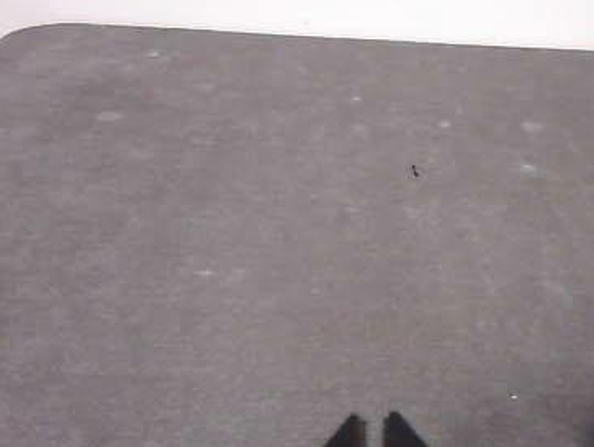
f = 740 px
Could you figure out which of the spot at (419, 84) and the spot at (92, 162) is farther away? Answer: The spot at (419, 84)
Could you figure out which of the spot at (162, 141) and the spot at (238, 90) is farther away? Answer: The spot at (238, 90)
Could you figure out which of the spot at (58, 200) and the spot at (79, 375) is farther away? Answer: The spot at (58, 200)
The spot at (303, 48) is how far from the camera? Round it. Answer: 0.69 m
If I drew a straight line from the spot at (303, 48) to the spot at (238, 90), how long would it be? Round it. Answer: 0.12 m
